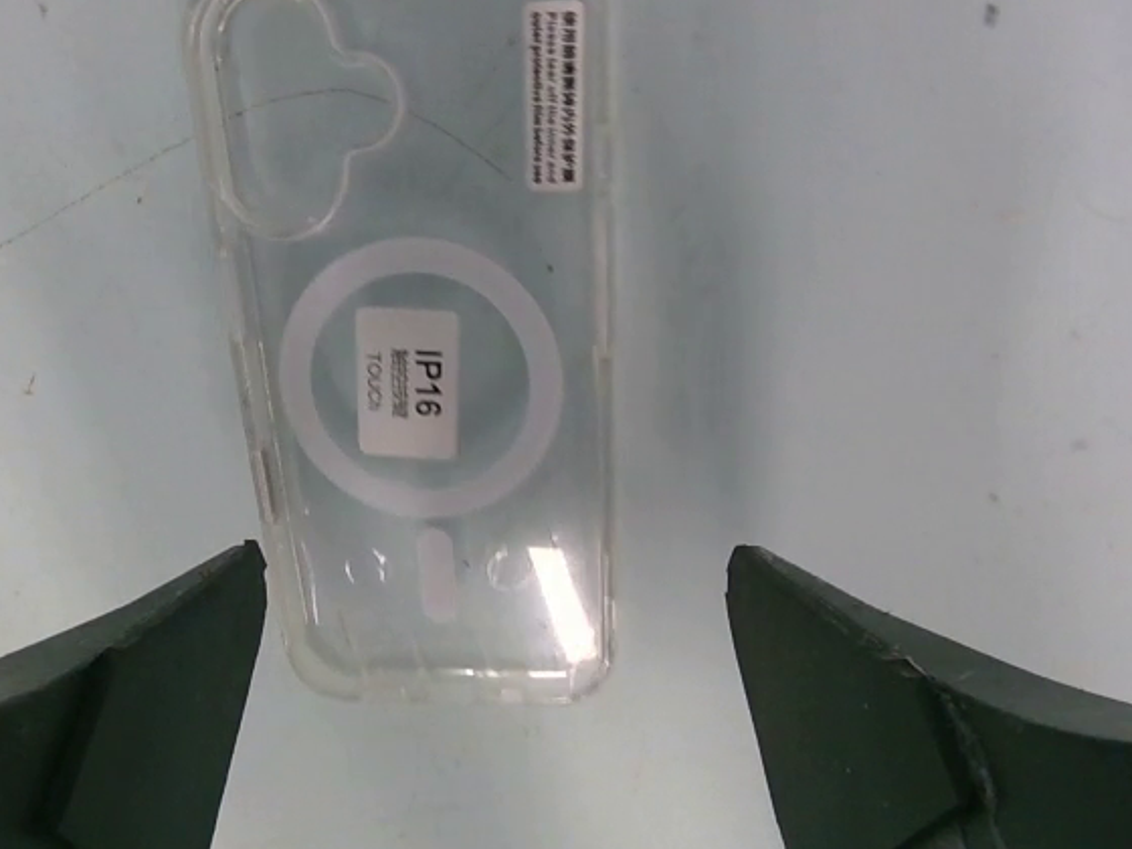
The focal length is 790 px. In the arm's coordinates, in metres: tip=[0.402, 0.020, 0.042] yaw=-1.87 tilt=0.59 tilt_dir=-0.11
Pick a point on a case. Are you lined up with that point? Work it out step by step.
Case: pixel (405, 134)
Going straight down, the gripper lands at: (508, 522)
Error right in the image ~ -0.018 m
Error up in the image ~ 0.077 m
Image right, in the arm's axes = (cos(yaw), sin(yaw)) = (cos(-1.87), sin(-1.87)) = (-0.295, -0.956)
Image up, in the arm's axes = (-sin(yaw), cos(yaw)) = (0.956, -0.295)
Move = error right * image right + error up * image up = -0.018 * (-0.295, -0.956) + 0.077 * (0.956, -0.295) = (0.079, -0.006) m
Target = tip + move = (0.402, 0.020) + (0.079, -0.006) = (0.481, 0.014) m
Distance to move = sqrt(0.079**2 + (-0.006)**2) = 0.079 m
Lined up (within 0.02 m)? 0.079 >= 0.02, so no
